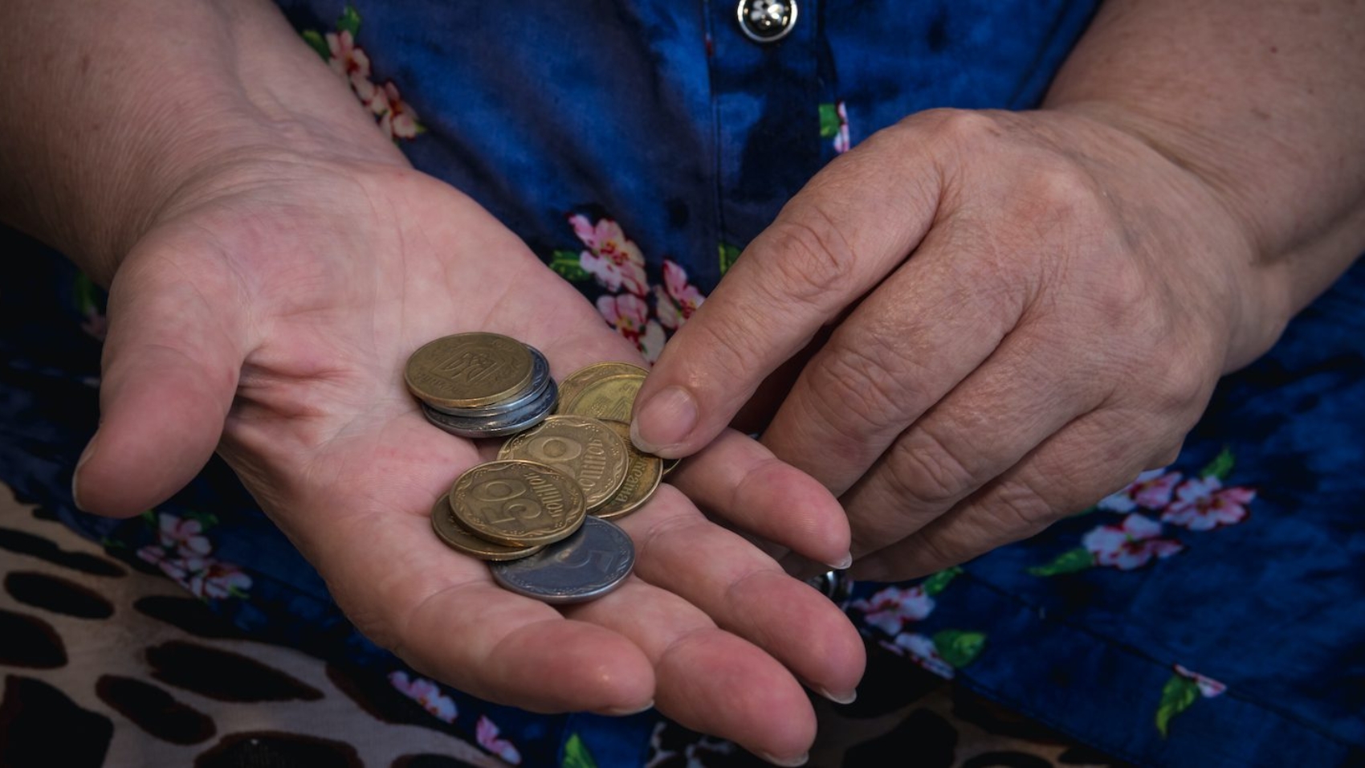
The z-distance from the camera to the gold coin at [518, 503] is 0.277 meters.
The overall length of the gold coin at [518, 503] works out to 0.023 meters.
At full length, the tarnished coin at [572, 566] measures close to 0.022 meters.
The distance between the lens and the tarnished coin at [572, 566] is 0.267 meters.
